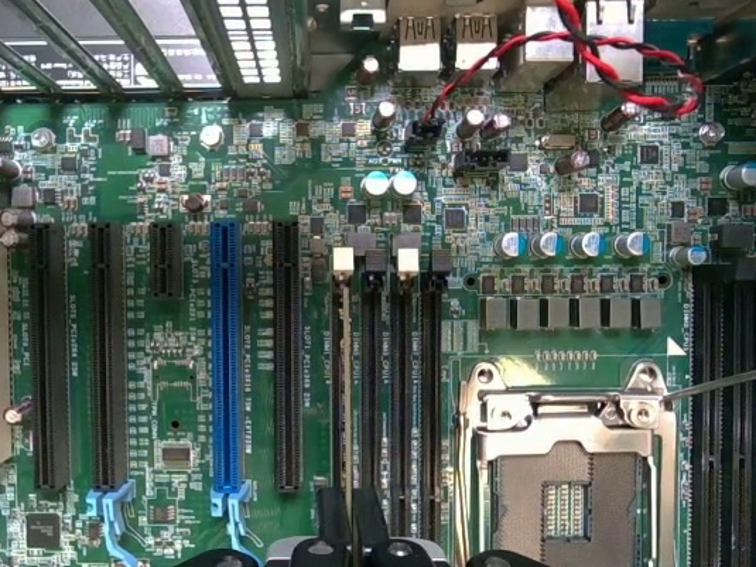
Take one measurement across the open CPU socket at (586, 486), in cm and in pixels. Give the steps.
Actual size ≈ 7.6 cm
Edges: (458, 488), (675, 486)
Apparent size = √((675 − 458)² + (488 − 486)²) = 217 px
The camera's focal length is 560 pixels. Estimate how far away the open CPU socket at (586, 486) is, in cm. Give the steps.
Distance from the camera = focal length × actual size ÷ apparent size = 560 × 7.6 ÷ 217 = 19.6 cm
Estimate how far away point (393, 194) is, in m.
0.189
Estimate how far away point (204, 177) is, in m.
0.193
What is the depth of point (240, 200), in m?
0.193
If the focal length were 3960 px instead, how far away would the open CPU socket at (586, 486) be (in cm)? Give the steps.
Distance from the camera = focal length × actual size ÷ apparent size = 3960 × 7.6 ÷ 217 = 138.7 cm
